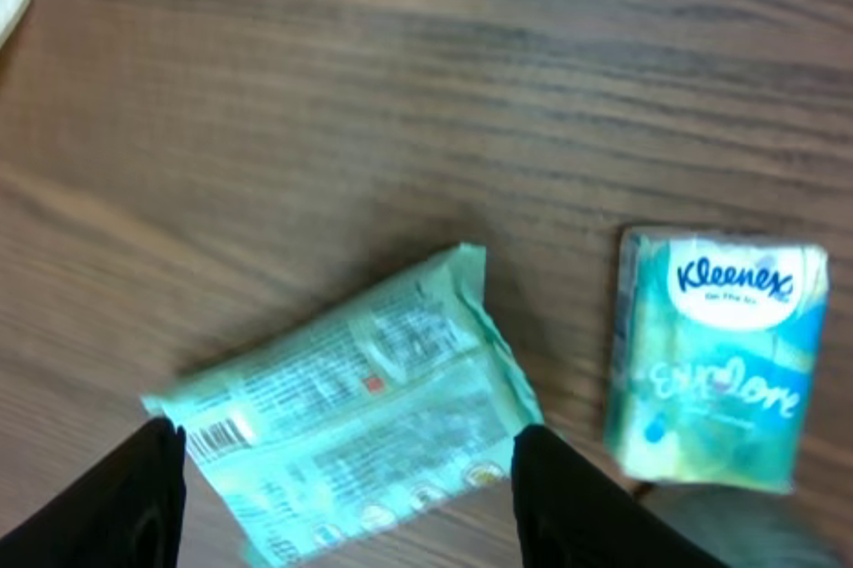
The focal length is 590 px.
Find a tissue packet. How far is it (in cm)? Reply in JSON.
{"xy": [720, 293], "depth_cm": 16.5}
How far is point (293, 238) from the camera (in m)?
0.21
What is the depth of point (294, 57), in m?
0.20
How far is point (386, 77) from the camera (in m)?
0.19
